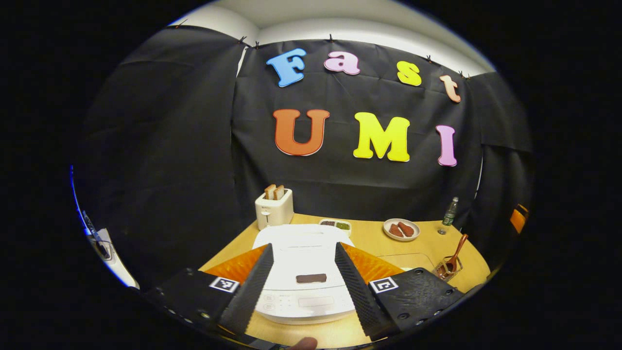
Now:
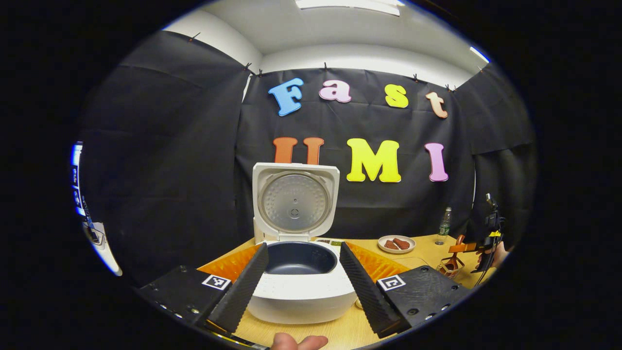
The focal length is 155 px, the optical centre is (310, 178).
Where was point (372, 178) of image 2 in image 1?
[380, 155]
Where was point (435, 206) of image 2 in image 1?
[442, 191]
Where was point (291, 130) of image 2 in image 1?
[293, 101]
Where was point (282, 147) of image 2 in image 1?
[283, 120]
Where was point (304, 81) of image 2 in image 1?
[307, 52]
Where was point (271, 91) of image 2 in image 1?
[269, 62]
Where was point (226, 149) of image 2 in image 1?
[221, 126]
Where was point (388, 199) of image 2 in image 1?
[395, 178]
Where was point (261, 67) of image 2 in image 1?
[258, 39]
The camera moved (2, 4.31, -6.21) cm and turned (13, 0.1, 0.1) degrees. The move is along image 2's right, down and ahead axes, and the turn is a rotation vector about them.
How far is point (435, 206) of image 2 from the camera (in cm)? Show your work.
In image 1: (442, 191)
Lens distortion: too large to triangulate
Depth ≈ 75.1 cm
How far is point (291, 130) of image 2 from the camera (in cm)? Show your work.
In image 1: (293, 101)
Lens distortion: too large to triangulate
Depth ≈ 92.4 cm
